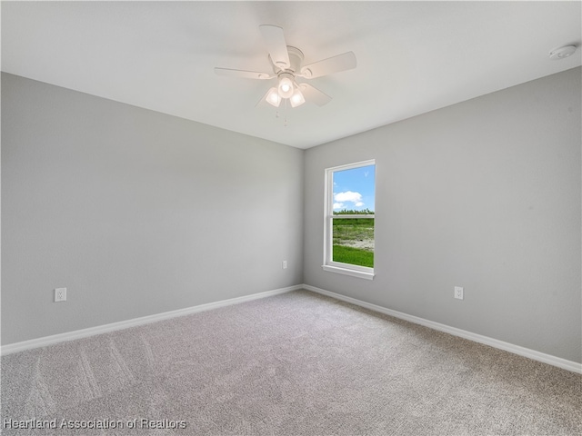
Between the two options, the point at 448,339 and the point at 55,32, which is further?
the point at 448,339

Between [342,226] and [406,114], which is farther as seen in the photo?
[342,226]

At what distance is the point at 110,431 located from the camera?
4.57 ft

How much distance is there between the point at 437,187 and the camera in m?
2.77

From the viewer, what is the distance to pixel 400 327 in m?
2.76

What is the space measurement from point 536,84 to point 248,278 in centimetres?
358

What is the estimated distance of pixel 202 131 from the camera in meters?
3.24

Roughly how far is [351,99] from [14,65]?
9.24 feet

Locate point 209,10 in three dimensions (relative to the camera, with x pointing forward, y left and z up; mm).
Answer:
(1510, 470, 1200)

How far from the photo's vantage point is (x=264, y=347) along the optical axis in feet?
7.64

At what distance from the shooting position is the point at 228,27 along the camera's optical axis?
164 cm

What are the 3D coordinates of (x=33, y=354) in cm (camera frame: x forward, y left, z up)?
(212, 210, -111)

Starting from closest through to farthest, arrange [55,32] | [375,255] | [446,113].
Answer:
[55,32] → [446,113] → [375,255]

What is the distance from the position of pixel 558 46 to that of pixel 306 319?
3082mm

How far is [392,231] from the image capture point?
3150 millimetres

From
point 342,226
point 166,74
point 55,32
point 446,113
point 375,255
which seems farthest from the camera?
point 342,226

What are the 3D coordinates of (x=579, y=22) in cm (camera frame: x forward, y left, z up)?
(156, -172, 117)

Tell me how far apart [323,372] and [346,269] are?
1902mm

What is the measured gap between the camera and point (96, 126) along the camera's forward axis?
101 inches

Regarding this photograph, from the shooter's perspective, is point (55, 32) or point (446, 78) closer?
point (55, 32)

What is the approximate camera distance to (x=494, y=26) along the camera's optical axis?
1604 millimetres

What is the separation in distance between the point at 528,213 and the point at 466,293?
90 centimetres

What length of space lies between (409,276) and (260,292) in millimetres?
2001
